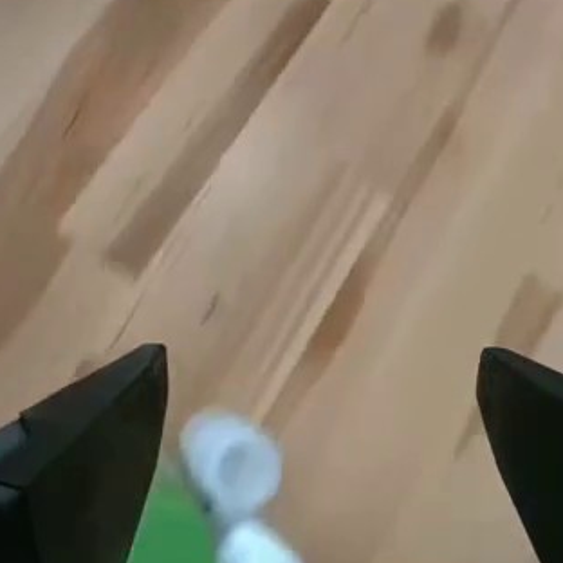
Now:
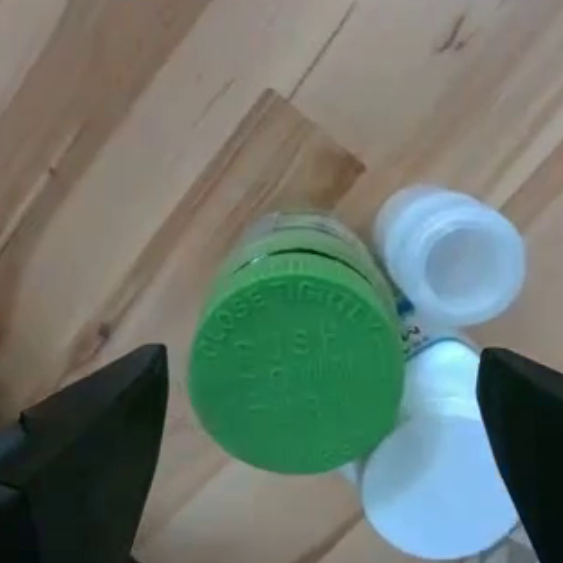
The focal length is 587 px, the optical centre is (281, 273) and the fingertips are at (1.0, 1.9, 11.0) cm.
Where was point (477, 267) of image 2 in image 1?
[253, 470]
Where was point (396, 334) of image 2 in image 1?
[207, 528]
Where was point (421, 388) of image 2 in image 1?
out of view
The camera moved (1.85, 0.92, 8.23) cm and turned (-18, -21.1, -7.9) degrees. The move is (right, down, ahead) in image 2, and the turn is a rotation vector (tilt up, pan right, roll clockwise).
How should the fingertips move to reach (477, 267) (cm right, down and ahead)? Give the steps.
Same point in image 1: (253, 470)
Lens distortion: small
Without the rotation = (253, 470) rotated by (18, 21.1, 7.9) degrees = (458, 291)
Shift in y = 291 − 267 = 24 px
Pixels from centre = 291 − 273 = 18 px
Depth = (focal length × move down − pixels from centre × move ahead) / shift = (587 × 0.92 − 18 × 8.23) / 24 = (540.04 − 148.14) / 24 = 391.9 / 24 = 16.3 cm
Right of the camera = (x − centre x) × depth / focal length = (477 − 281) × 16.3 / 587 = 5.4 cm
Down from the camera = (y − centre y) × depth / focal length = (267 − 273) × 16.3 / 587 = -0.2 cm
Offset = (right, down, depth) − fingertips = (5.4, -0.2, 16.3) − (1.0, 1.9, 11.0) = (4.4, -2.1, 5.3) cm
Between the fingers? no
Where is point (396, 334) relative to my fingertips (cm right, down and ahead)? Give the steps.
Same point in image 1: (207, 528)
Lens distortion: small
Without the rotation = (207, 528) rotated by (18, 21.1, 7.9) degrees = (404, 333)
Shift in x = 404 − 396 = 8 px, too small to triangulate
Depth by eye ≈ 12.5 cm
Right of the camera = (x − centre x) × depth / focal length = (396 − 281) × 12.5 / 587 = 2.4 cm
Down from the camera = (y − centre y) × depth / focal length = (334 − 273) × 12.5 / 587 = 1.3 cm
Offset = (right, down, depth) − fingertips = (2.4, 1.3, 12.5) − (1.0, 1.9, 11.0) = (1.4, -0.6, 1.5) cm
Between the fingers? no
